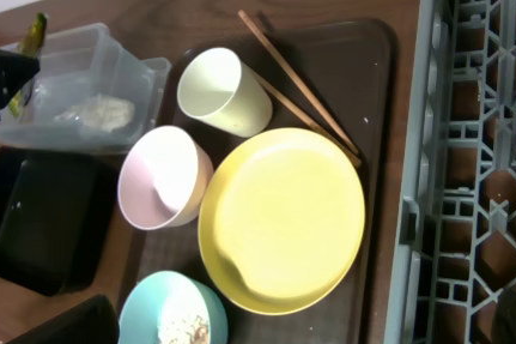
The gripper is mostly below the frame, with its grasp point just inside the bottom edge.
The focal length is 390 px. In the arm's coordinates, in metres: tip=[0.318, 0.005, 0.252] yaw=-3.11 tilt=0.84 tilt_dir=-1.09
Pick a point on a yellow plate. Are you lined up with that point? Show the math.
Yellow plate: pixel (283, 203)
Where the gripper would land if it went straight down: (434, 313)
Error right in the picture ≈ -0.139 m
Error up in the picture ≈ 0.107 m
Picture right, in the arm's axes = (cos(yaw), sin(yaw)) = (cos(-3.11), sin(-3.11)) = (-1.000, -0.032)
Picture up, in the arm's axes = (-sin(yaw), cos(yaw)) = (0.032, -1.000)
Move = error right × picture right + error up × picture up = -0.139 × (-1.000, -0.032) + 0.107 × (0.032, -1.000) = (0.142, -0.103) m
Goal = tip + move = (0.318, 0.005) + (0.142, -0.103) = (0.460, -0.098) m
Distance to move = √(0.142² + (-0.103)²) = 0.175 m
Lined up (within 0.02 m)? 0.175 ≥ 0.02, so no
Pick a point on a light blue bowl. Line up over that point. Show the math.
Light blue bowl: pixel (165, 284)
Where the gripper would land if it went straight down: (434, 313)
Error right in the picture ≈ -0.257 m
Error up in the picture ≈ 0.026 m
Picture right, in the arm's axes = (cos(yaw), sin(yaw)) = (cos(-3.11), sin(-3.11)) = (-1.000, -0.032)
Picture up, in the arm's axes = (-sin(yaw), cos(yaw)) = (0.032, -1.000)
Move = error right × picture right + error up × picture up = -0.257 × (-1.000, -0.032) + 0.026 × (0.032, -1.000) = (0.258, -0.018) m
Goal = tip + move = (0.318, 0.005) + (0.258, -0.018) = (0.576, -0.013) m
Distance to move = √(0.258² + (-0.018)²) = 0.259 m
Lined up to begin with (within 0.02 m)? 0.259 ≥ 0.02, so no
